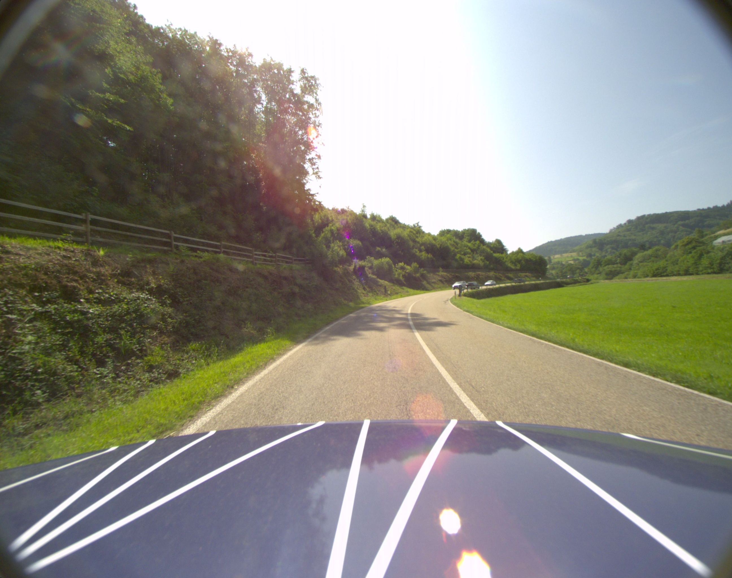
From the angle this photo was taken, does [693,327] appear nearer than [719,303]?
Yes

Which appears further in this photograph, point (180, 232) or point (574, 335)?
point (180, 232)

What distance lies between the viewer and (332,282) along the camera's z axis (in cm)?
2501

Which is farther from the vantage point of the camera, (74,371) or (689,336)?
(689,336)

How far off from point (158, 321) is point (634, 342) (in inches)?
640

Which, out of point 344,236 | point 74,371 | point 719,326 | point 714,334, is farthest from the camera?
point 344,236

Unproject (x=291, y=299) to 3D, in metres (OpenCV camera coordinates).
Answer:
(-4.33, 0.46, 14.68)

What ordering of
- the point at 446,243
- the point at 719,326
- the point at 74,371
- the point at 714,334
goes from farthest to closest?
the point at 446,243, the point at 719,326, the point at 714,334, the point at 74,371

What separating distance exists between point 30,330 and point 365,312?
1420cm

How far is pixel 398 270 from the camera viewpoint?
50.4m

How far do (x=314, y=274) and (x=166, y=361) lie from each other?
16865mm

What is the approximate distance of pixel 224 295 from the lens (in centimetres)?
1022

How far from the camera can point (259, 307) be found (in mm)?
11413

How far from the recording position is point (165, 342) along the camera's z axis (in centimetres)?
661

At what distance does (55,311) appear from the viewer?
535 cm

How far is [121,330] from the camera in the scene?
5950 millimetres

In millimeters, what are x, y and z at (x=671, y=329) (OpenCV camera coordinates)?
(16292, 1995, 13782)

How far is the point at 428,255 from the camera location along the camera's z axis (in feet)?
229

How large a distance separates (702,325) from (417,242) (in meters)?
64.5

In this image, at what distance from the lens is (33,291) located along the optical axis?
16.5 ft

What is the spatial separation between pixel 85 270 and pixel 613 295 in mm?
50752

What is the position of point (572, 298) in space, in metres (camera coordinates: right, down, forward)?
(32.17, 0.98, 40.37)

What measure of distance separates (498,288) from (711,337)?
169 ft
